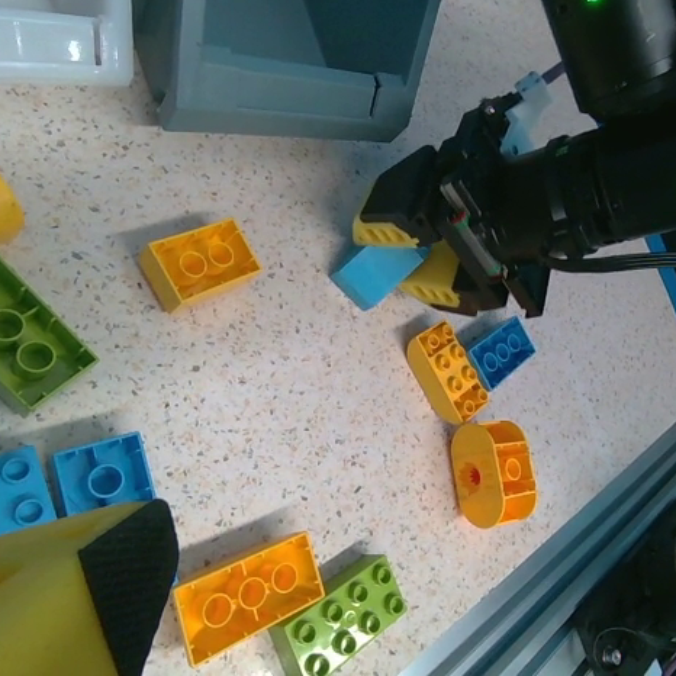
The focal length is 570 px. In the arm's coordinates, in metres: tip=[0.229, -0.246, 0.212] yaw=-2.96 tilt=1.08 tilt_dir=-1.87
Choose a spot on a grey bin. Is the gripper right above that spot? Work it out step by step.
Grey bin: pixel (290, 67)
Going straight down, the gripper lands at: (114, 557)
Error right in the image ≈ 0.020 m
Error up in the image ≈ 0.240 m
Image right, in the arm's axes = (cos(yaw), sin(yaw)) = (cos(-2.96), sin(-2.96)) = (-0.984, -0.181)
Image up, in the arm's axes = (-sin(yaw), cos(yaw)) = (0.181, -0.984)
Move = error right × image right + error up × image up = 0.020 × (-0.984, -0.181) + 0.240 × (0.181, -0.984) = (0.024, -0.240) m
Goal = tip + move = (0.229, -0.246) + (0.024, -0.240) = (0.253, -0.486) m
Length of the move = √(0.024² + (-0.240)²) = 0.241 m
Lined up (within 0.02 m)? 0.241 ≥ 0.02, so no
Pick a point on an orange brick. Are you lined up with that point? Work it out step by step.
Orange brick: pixel (245, 595)
Going straight down, the gripper lands at: (114, 557)
Error right in the image ≈ 0.053 m
Error up in the image ≈ -0.014 m
Image right, in the arm's axes = (cos(yaw), sin(yaw)) = (cos(-2.96), sin(-2.96)) = (-0.984, -0.181)
Image up, in the arm's axes = (-sin(yaw), cos(yaw)) = (0.181, -0.984)
Move = error right × image right + error up × image up = 0.053 × (-0.984, -0.181) + (-0.014) × (0.181, -0.984) = (-0.055, 0.004) m
Goal = tip + move = (0.229, -0.246) + (-0.055, 0.004) = (0.174, -0.242) m
Length of the move = √((-0.055)² + 0.004²) = 0.055 m
Lined up (within 0.02 m)? 0.055 ≥ 0.02, so no
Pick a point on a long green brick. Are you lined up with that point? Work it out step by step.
Long green brick: pixel (6, 327)
Going straight down, the gripper lands at: (114, 557)
Error right in the image ≈ -0.061 m
Error up in the image ≈ 0.081 m
Image right, in the arm's axes = (cos(yaw), sin(yaw)) = (cos(-2.96), sin(-2.96)) = (-0.984, -0.181)
Image up, in the arm's axes = (-sin(yaw), cos(yaw)) = (0.181, -0.984)
Move = error right × image right + error up × image up = -0.061 × (-0.984, -0.181) + 0.081 × (0.181, -0.984) = (0.075, -0.069) m
Goal = tip + move = (0.229, -0.246) + (0.075, -0.069) = (0.304, -0.315) m
Length of the move = √(0.075² + (-0.069)²) = 0.102 m
Lined up (within 0.02 m)? 0.102 ≥ 0.02, so no
